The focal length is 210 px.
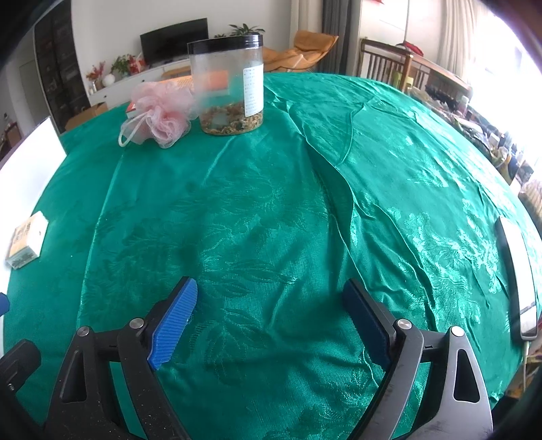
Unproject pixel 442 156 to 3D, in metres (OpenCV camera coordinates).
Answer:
(0.263, -0.101, 0.221)

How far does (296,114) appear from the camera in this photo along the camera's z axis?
258 mm

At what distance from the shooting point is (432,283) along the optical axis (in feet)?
0.362

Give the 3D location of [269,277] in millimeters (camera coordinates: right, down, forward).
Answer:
(0, 32, 122)

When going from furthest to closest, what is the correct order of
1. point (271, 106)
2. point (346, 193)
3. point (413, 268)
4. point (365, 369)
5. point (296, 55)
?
point (296, 55), point (271, 106), point (346, 193), point (413, 268), point (365, 369)

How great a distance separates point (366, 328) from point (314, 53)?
2.209 m

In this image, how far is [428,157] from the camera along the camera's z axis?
212 millimetres

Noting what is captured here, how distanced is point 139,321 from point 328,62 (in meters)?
2.761

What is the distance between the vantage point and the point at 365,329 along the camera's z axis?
0.080 meters

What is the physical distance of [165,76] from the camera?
182.0cm

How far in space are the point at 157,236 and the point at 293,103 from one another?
27.6 cm

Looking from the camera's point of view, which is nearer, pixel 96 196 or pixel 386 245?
pixel 386 245

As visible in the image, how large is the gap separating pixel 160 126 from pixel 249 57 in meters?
0.123

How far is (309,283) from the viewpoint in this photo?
0.118 meters

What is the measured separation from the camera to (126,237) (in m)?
0.138

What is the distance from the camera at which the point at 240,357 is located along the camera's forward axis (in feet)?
0.302

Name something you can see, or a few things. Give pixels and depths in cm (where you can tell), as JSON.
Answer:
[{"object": "clear jar", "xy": [227, 85]}, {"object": "pink bath pouf", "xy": [162, 108], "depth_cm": 18.9}]

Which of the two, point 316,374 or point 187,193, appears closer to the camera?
point 316,374
